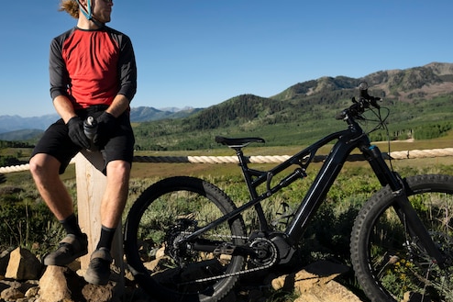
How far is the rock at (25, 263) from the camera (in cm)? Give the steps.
Edges: (7, 264), (42, 264)
Real size ~ 28.4 cm
Apparent size = 42 - 7 = 35 px
Focal length ~ 360 px
Distance from the camera = focal length * real size / apparent size = 360 * 28.4 / 35 = 292.1 cm
